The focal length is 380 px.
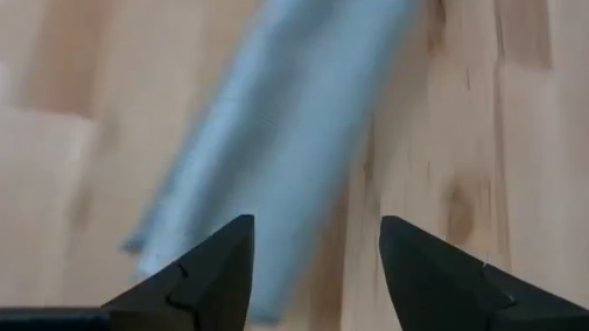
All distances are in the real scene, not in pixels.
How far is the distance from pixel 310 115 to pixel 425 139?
0.067 metres

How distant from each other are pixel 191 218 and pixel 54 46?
109mm

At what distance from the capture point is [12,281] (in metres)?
0.158

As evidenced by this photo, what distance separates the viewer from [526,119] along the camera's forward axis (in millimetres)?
231

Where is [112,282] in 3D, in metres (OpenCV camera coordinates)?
(-0.081, 0.052, 0.166)

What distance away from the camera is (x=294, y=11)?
210 millimetres

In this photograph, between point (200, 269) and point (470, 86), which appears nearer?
point (200, 269)

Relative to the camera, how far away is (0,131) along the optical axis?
6.70 inches

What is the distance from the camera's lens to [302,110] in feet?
0.658

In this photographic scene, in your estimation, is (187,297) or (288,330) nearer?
(187,297)

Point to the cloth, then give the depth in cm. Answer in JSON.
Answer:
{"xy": [275, 131], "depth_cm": 19.5}

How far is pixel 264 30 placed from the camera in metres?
0.205

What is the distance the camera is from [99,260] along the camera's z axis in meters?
0.167

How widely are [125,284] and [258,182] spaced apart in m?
0.076

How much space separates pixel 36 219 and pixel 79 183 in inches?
0.92

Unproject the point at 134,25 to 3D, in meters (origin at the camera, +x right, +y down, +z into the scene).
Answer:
(-0.082, -0.073, 0.193)

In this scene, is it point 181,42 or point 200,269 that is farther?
point 181,42

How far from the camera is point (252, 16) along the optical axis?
208 millimetres
